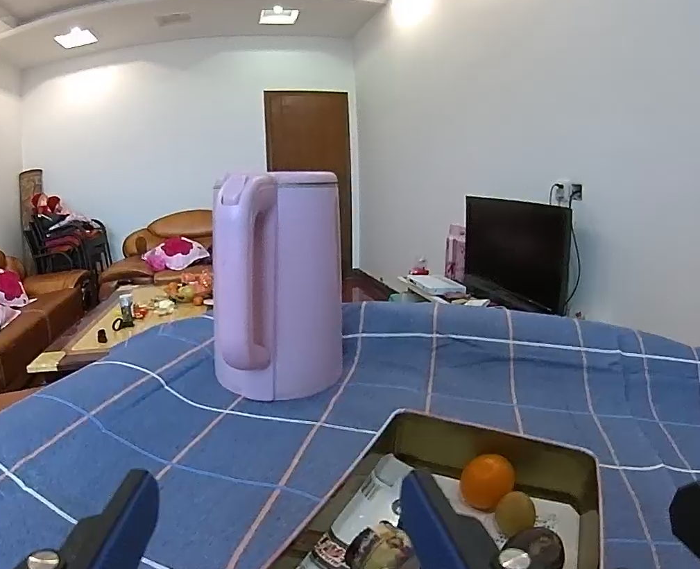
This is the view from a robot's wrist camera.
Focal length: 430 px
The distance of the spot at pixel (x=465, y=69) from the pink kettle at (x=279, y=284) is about 2485 mm.
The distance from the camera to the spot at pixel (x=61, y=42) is 2965 mm.
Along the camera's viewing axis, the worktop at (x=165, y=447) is 291 mm out.
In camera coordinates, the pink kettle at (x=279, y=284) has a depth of 370 mm.
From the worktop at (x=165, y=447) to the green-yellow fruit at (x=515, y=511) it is 261 mm.
